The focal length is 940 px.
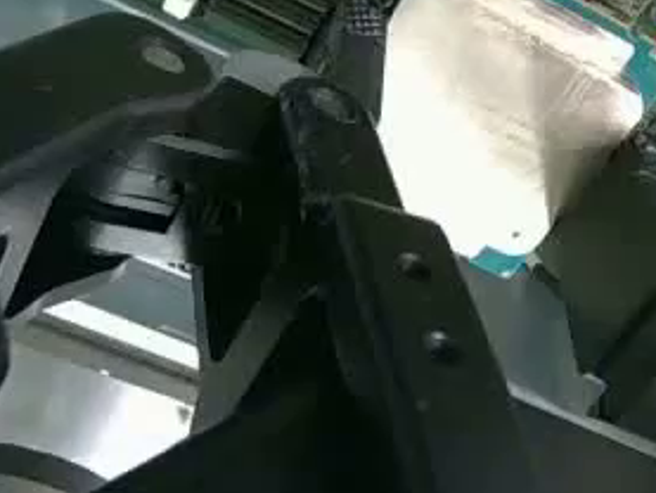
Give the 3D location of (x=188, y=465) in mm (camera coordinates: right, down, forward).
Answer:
(-10, 16, 70)

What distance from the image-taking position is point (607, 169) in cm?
14.5

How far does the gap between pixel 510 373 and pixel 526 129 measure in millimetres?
161

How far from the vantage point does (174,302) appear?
0.803 ft

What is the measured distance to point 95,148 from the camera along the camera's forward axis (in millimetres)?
92

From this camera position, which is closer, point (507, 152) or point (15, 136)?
point (15, 136)

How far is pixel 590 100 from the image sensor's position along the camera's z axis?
143 millimetres

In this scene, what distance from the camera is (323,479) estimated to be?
7.3 centimetres

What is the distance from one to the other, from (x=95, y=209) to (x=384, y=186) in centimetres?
3.2

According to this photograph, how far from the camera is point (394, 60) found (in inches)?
5.53

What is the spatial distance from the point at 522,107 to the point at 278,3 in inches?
7.91

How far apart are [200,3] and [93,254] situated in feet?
0.751

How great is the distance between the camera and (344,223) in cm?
8.7

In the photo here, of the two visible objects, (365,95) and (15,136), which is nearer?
(15,136)

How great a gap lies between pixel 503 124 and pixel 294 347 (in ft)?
0.222

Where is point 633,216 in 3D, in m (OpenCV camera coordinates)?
(0.045, -0.004, 0.135)

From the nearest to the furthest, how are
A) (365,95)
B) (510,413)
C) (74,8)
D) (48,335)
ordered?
(510,413)
(365,95)
(48,335)
(74,8)

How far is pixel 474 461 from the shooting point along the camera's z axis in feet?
0.227

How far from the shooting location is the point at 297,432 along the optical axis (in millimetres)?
76

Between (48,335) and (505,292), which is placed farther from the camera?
(505,292)

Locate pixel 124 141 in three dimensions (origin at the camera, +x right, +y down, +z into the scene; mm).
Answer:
(-20, -11, 97)

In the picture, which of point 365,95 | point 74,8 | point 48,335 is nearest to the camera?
point 365,95
